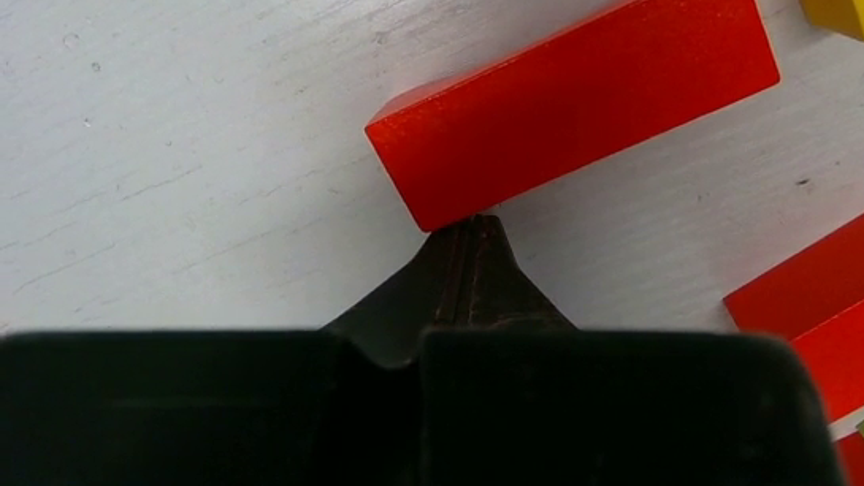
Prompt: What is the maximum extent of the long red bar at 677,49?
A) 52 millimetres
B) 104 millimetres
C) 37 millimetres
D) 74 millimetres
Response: D)

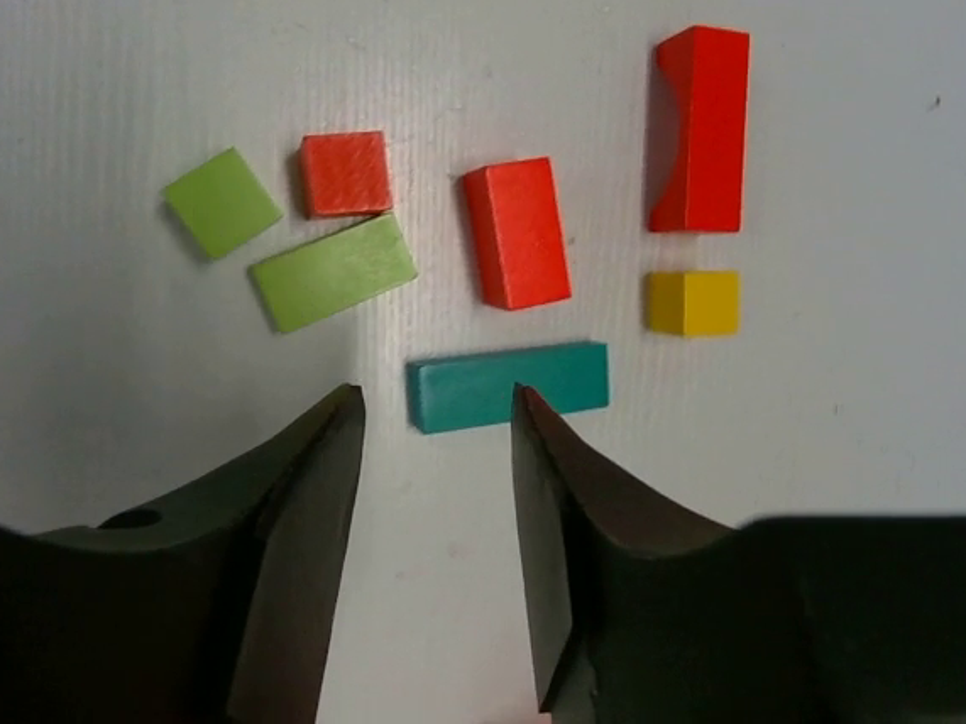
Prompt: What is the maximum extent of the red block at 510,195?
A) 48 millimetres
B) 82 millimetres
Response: A)

